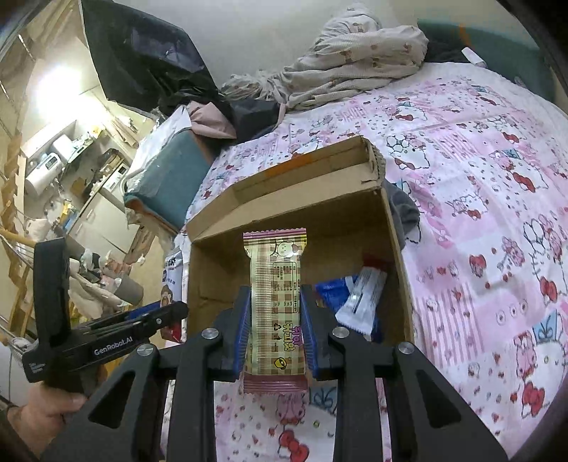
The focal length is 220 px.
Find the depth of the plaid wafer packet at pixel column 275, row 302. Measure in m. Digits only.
0.110
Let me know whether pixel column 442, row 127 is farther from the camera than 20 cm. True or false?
True.
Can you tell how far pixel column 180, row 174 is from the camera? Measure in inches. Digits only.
27.6
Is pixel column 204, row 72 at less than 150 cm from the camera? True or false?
True.
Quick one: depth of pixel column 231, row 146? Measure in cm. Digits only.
91.6
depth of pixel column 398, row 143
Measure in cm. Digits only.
39.6
